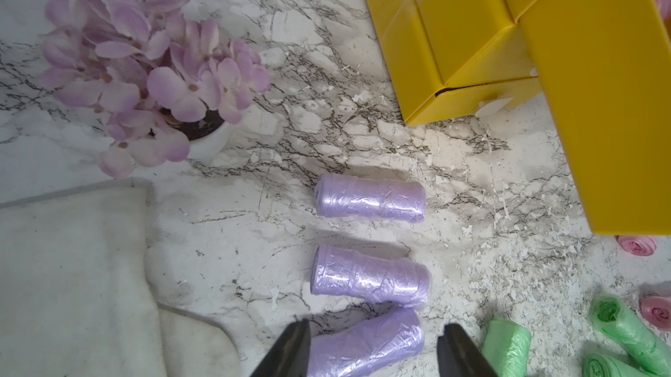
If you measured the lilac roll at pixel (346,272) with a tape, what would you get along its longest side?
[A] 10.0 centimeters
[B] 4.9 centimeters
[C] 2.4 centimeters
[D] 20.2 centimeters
A
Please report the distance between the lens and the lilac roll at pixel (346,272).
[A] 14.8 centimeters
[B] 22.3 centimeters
B
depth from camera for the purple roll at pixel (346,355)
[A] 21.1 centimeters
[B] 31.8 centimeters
A
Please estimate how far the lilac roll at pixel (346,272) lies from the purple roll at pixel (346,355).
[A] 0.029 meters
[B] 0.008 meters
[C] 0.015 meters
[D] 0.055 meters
D
